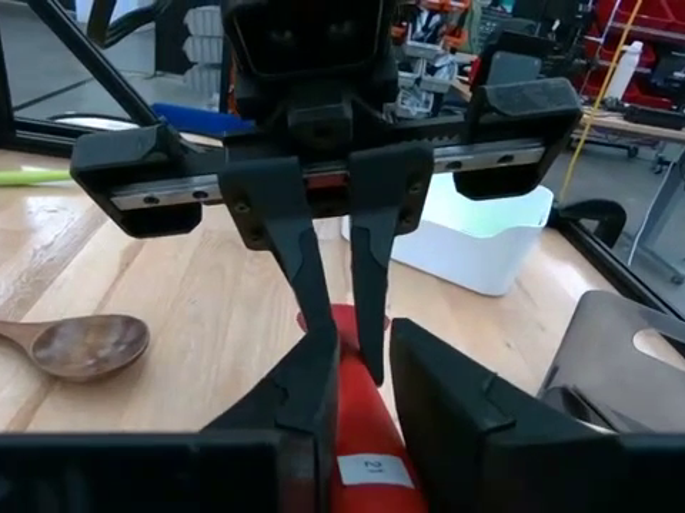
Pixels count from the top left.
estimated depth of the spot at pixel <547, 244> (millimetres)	585
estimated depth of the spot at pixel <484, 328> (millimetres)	402
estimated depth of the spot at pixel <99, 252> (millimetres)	388
